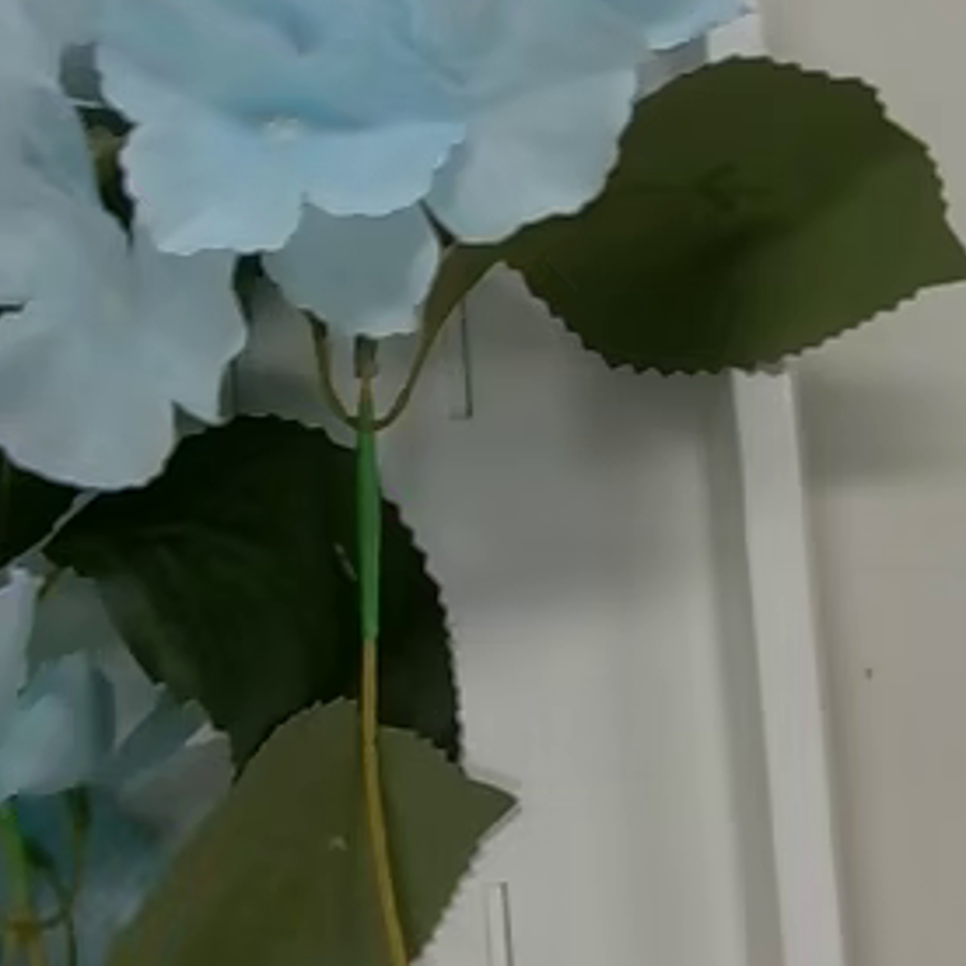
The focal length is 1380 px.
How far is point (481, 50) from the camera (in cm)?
20.6
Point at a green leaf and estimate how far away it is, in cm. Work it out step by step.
Pixel: (726, 215)
Endpoints: (665, 88), (782, 354)
Size in pixels = √((782 − 665)² + (354 − 88)²) = 291 px
Real size ≈ 5.8 cm
Distance from the camera = focal length × real size ÷ size in pixels = 1380 × 5.8 ÷ 291 = 27.5 cm
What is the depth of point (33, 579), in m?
0.23
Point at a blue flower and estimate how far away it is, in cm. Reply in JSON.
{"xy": [92, 355], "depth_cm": 20.2}
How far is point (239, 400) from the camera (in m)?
0.31
